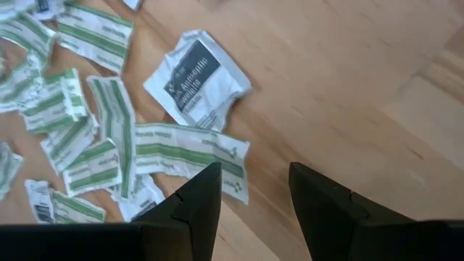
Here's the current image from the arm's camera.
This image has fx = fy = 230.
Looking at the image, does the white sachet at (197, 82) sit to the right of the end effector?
No.
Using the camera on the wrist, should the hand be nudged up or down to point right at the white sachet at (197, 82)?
Shift up.
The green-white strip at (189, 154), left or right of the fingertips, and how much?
Around 38mm to the left.
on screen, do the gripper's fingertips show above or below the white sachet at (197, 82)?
The gripper's fingertips appear below the white sachet at (197, 82) in the image.
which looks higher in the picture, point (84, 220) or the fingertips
The fingertips are higher in the picture.
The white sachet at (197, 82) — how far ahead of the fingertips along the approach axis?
32mm from the fingertips.
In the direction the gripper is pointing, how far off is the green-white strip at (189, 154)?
Looks like 27mm.
